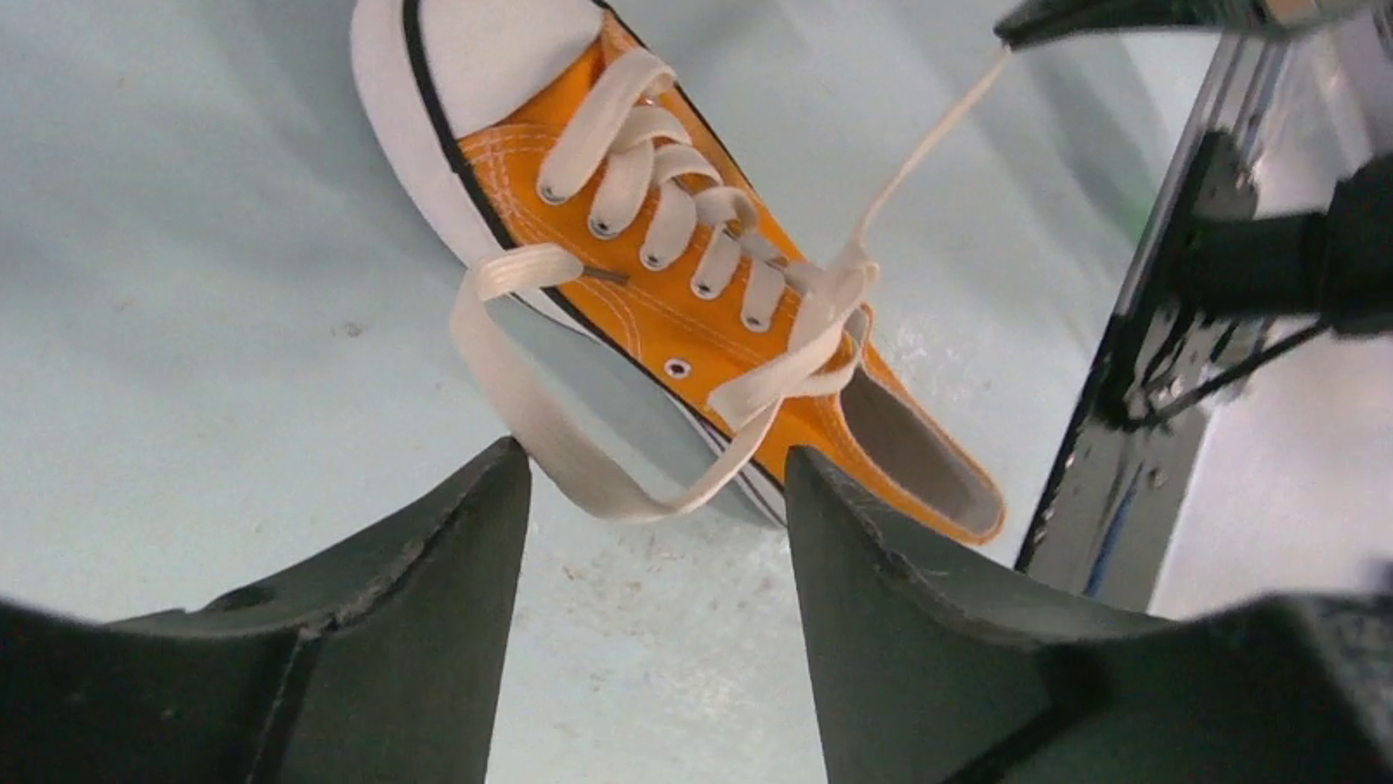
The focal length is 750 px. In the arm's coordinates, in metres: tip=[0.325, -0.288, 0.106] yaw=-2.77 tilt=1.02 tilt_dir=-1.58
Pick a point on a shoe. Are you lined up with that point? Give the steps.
Shoe: pixel (562, 163)
Where the gripper would land if lowered straight down: (489, 432)
Gap right in the picture ≈ 0.001 m
Gap up in the picture ≈ 0.071 m
Picture right, in the arm's axes = (cos(yaw), sin(yaw)) = (cos(-2.77), sin(-2.77)) = (-0.932, -0.363)
Picture up, in the arm's axes = (-sin(yaw), cos(yaw)) = (0.363, -0.932)
Move = gap right × picture right + gap up × picture up = 0.001 × (-0.932, -0.363) + 0.071 × (0.363, -0.932) = (0.025, -0.067) m
New position = tip + move = (0.325, -0.288) + (0.025, -0.067) = (0.350, -0.355) m
Length of the move = √(0.025² + (-0.067)²) = 0.072 m
Lined up (within 0.02 m)? 0.072 ≥ 0.02, so no
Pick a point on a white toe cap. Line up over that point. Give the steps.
White toe cap: pixel (507, 19)
Where the gripper would land if lowered straight down: (489, 432)
Gap right in the picture ≈ -0.011 m, after correcting for the viewing angle (in raw pixels, the point is right of the landing spot)
Gap up in the picture ≈ 0.109 m
Picture right, in the arm's axes = (cos(yaw), sin(yaw)) = (cos(-2.77), sin(-2.77)) = (-0.932, -0.363)
Picture up, in the arm's axes = (-sin(yaw), cos(yaw)) = (0.363, -0.932)
Move = gap right × picture right + gap up × picture up = -0.011 × (-0.932, -0.363) + 0.109 × (0.363, -0.932) = (0.050, -0.098) m
New position = tip + move = (0.325, -0.288) + (0.050, -0.098) = (0.375, -0.386) m
Length of the move = √(0.050² + (-0.098)²) = 0.110 m
Already lined up (within 0.02 m)? 0.110 ≥ 0.02, so no
